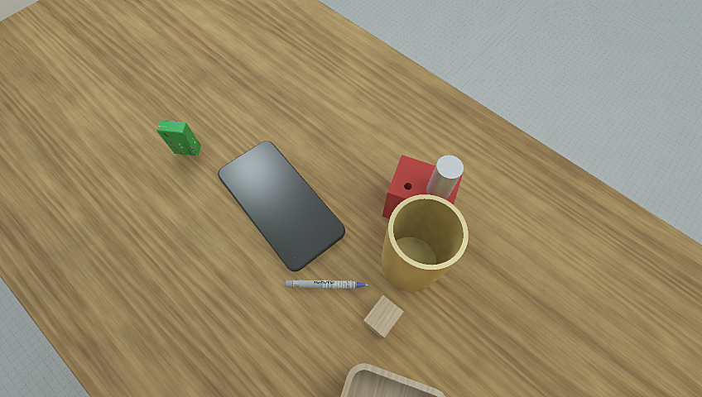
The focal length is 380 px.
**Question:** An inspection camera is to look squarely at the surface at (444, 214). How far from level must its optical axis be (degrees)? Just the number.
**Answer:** 0

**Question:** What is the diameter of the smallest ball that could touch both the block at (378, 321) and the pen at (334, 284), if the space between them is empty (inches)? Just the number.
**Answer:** 0.7

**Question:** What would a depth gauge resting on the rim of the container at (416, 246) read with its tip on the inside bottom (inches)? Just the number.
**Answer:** 3.8

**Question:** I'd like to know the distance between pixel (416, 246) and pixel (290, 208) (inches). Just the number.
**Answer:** 5.8

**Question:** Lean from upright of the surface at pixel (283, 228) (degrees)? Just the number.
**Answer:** 90

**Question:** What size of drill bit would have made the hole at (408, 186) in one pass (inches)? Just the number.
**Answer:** 0.3

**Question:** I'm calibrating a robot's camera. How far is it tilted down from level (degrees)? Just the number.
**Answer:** 65

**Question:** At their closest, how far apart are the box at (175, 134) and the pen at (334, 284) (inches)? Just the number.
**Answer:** 7.7

